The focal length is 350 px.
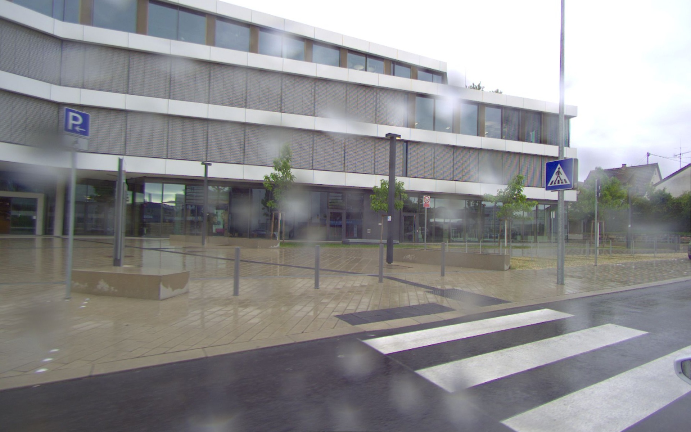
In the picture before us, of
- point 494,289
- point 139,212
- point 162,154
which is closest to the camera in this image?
point 494,289

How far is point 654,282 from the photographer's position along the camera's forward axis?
920 centimetres

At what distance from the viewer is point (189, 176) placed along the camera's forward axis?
27.7m

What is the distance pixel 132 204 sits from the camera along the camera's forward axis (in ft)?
90.6

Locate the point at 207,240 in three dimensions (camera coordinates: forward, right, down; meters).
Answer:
(21.85, -8.66, 1.30)

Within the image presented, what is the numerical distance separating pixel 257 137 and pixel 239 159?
2.15m

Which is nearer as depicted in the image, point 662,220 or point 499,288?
point 499,288

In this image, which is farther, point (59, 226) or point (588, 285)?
point (59, 226)

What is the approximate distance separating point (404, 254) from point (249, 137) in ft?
61.7

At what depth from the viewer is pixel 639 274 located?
10.5m

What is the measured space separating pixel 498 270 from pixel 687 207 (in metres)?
43.6

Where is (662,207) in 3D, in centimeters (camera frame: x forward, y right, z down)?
(4366, 3876, -126)

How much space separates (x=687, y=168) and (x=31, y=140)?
221 feet

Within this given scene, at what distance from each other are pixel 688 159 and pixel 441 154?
121ft

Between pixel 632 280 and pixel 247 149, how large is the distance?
24.7 metres

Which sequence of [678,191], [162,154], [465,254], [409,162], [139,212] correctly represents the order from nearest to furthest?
[465,254], [162,154], [409,162], [139,212], [678,191]

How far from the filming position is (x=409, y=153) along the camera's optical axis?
31.5 m

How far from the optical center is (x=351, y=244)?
65.1 feet

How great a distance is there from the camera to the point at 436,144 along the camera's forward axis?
32451 mm

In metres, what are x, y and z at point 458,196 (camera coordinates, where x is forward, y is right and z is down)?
(33.63, 10.49, -2.02)

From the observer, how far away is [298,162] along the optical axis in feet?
94.0

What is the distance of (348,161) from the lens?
1174 inches

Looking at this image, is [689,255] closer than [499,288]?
No
